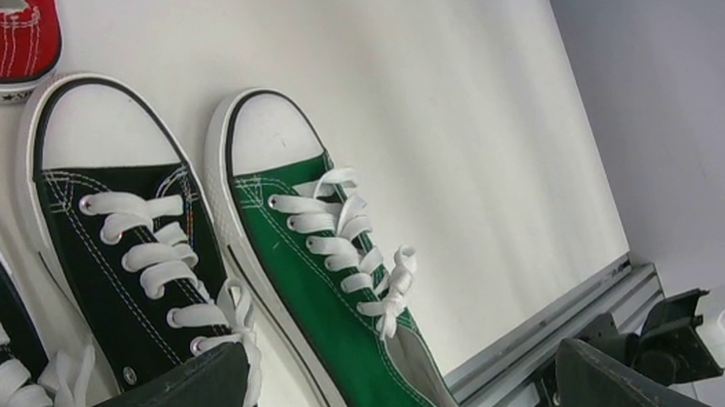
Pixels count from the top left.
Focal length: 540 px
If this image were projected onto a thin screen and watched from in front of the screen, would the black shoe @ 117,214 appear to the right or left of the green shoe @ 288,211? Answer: left
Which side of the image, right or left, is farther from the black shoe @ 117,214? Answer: right
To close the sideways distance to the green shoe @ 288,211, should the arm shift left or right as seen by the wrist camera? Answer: left
